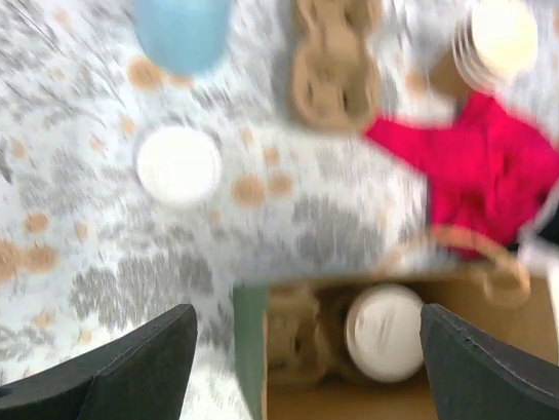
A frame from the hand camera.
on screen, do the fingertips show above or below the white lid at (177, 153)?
In the image, the fingertips are below the white lid at (177, 153).

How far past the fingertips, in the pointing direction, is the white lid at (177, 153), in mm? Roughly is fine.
That'd be 325 millimeters.

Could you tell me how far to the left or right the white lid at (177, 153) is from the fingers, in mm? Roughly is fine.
Something like 157 millimeters left.

